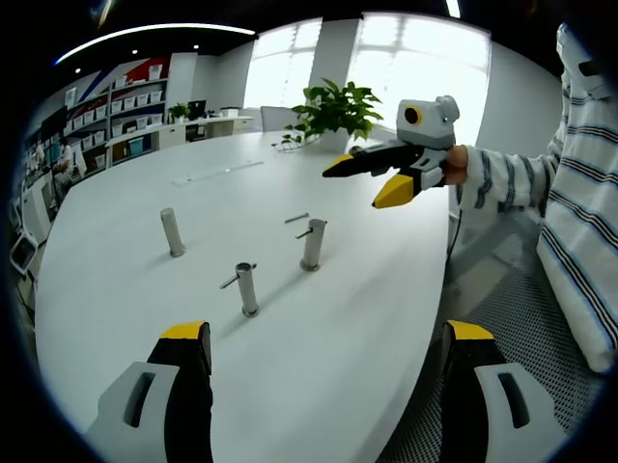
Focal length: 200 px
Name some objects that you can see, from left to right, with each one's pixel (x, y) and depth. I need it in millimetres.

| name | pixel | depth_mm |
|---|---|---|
| metal cylinder post | [167, 215] | 195 |
| green potted plant | [180, 111] | 2077 |
| black computer monitor | [197, 108] | 2546 |
| grey office chair | [273, 119] | 1291 |
| metal cylinder post | [310, 261] | 252 |
| green potted plant | [332, 114] | 782 |

